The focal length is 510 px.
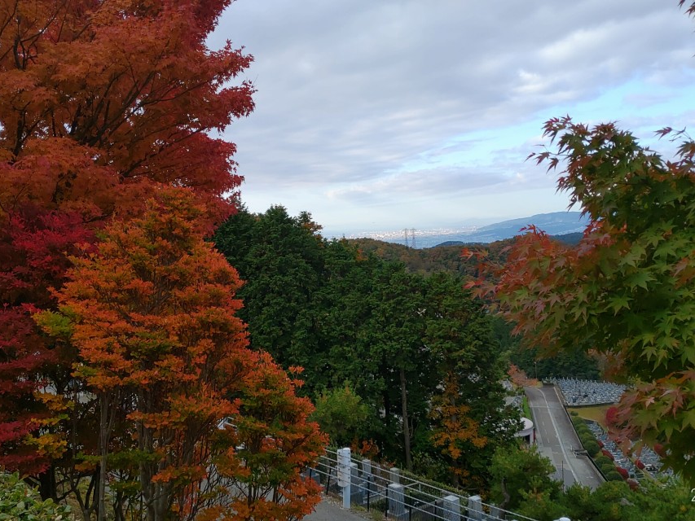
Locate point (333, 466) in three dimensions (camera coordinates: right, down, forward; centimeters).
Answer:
(-35, 471, 1159)

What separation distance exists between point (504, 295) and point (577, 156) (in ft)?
3.53

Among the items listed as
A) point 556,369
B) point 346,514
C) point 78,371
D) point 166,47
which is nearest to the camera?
point 78,371

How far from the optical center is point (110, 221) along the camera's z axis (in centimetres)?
636

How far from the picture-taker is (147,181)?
6413 mm

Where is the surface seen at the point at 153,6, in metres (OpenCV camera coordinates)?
(-2.80, -3.65, 7.07)

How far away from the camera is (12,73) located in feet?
18.5

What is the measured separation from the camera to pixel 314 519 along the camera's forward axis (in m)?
9.32

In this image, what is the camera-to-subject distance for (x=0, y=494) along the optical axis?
2.97 meters

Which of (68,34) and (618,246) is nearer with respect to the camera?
(618,246)

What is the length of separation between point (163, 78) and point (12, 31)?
210 cm

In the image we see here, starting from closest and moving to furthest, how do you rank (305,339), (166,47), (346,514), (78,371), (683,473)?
(683,473) → (78,371) → (166,47) → (346,514) → (305,339)

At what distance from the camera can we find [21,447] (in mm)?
5300

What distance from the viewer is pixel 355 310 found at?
70.2 ft

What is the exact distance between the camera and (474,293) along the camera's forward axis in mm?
3729

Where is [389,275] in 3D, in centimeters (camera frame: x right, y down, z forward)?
(170, 63, 2132)

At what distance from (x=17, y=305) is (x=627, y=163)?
6155 millimetres

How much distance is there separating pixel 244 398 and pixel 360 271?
16.6m

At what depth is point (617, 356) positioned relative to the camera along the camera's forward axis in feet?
13.7

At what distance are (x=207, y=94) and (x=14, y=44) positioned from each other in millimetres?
2608

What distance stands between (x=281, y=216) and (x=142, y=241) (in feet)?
61.1

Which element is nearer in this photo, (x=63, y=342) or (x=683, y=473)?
(x=683, y=473)

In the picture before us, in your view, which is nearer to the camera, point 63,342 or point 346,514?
point 63,342
